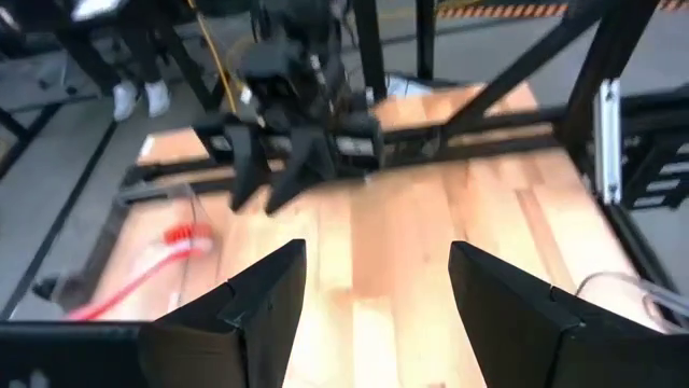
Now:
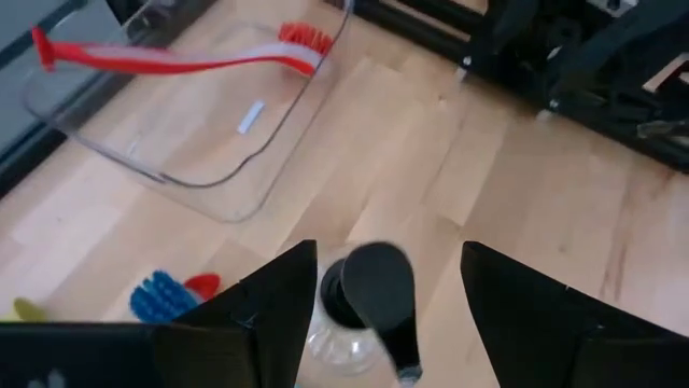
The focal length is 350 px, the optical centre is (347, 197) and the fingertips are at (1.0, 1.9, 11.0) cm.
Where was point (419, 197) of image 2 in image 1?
[313, 287]
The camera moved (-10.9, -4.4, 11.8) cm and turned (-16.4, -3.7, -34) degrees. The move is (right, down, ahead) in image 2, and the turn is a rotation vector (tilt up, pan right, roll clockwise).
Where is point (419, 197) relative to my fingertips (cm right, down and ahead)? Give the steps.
Same point in image 1: (313, 287)
Lens distortion: small
With the camera's turn undone = (313, 287) rotated by (16.4, 3.7, 34) degrees = (320, 164)
Disparity in x = 320 - 419 = -99 px
Pixels from centre = 320 - 347 = -27 px
Depth = (focal length * move right - pixels from centre * move ahead) / disparity = (350 * (-10.9) - (-27) * 11.8) / (-99) = (-3815 - (-318.6)) / (-99) = -3496.4 / (-99) = 35.3 cm
Right of the camera = (x - centre x) * depth / focal length = (419 - 347) * 35.3 / 350 = 7.3 cm
Down from the camera = (y - centre y) * depth / focal length = (197 - 197) * 35.3 / 350 = 0.0 cm
Offset = (right, down, depth) - fingertips = (7.3, 0.0, 35.3) - (1.0, 1.9, 11.0) = (6.3, -1.9, 24.3) cm
If I closed now, would that point be between the fingertips? no
